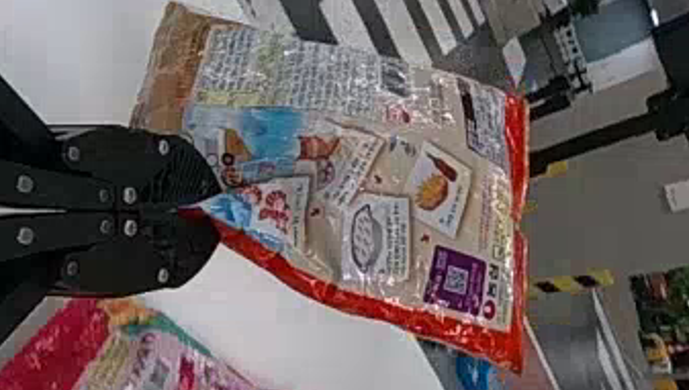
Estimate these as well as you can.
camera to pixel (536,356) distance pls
About 3.36 m
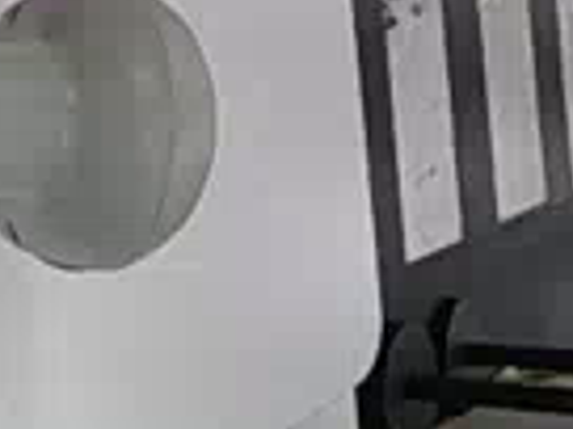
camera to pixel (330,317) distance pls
About 0.53 m
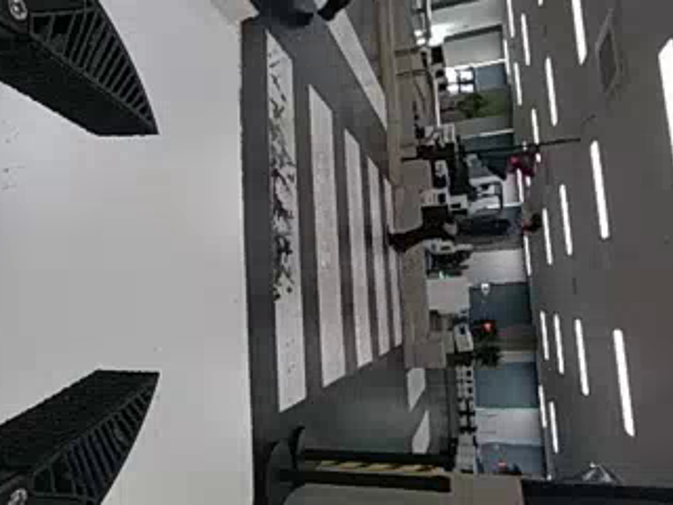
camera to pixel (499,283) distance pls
About 13.20 m
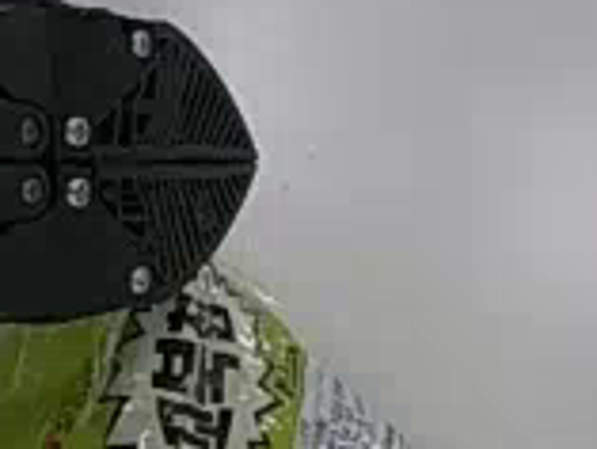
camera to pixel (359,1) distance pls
About 0.29 m
